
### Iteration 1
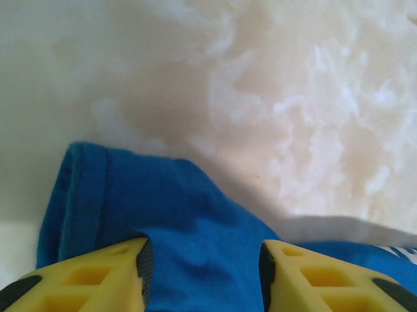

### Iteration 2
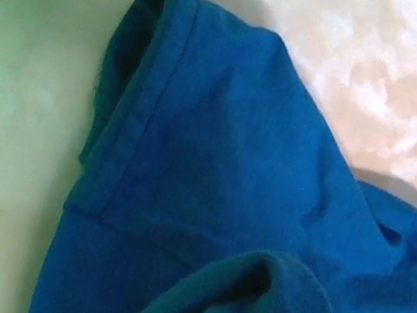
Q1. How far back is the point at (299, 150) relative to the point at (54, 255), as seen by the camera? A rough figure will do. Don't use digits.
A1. Three centimetres.

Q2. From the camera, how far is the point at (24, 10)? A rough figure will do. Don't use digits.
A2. Seventeen centimetres.

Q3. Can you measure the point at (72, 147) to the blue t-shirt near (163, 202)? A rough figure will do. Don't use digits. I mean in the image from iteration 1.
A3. Four centimetres.

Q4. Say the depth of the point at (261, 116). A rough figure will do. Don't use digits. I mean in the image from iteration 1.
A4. Thirteen centimetres.

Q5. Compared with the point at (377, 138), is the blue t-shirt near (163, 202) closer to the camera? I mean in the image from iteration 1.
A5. Yes.

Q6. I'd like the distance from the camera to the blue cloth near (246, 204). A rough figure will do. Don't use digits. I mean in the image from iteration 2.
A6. Eighteen centimetres.

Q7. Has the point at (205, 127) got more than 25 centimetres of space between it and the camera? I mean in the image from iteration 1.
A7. No.

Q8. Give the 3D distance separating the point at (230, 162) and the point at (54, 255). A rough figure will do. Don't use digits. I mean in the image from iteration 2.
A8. Seven centimetres.

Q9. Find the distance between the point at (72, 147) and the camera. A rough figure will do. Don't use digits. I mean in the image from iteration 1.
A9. Nine centimetres.

